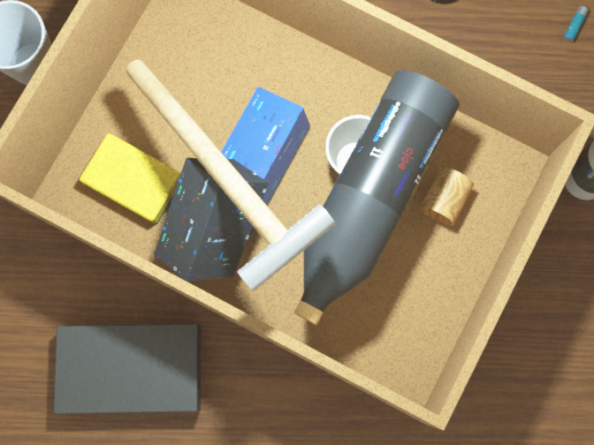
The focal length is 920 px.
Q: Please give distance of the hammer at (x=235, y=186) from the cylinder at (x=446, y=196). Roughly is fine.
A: Approx. 0.31 metres.
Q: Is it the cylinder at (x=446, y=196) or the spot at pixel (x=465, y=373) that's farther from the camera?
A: The cylinder at (x=446, y=196).
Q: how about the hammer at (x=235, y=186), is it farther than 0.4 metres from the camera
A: Yep.
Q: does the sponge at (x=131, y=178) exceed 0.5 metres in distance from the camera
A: Yep.
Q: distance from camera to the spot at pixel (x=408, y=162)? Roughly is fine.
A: Approx. 1.06 metres.
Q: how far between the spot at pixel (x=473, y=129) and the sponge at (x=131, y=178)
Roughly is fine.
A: Approx. 0.45 metres.
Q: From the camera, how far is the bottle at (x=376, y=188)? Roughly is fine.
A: Approx. 1.05 metres.
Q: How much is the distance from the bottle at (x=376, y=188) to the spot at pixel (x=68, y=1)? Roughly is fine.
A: Approx. 0.53 metres.
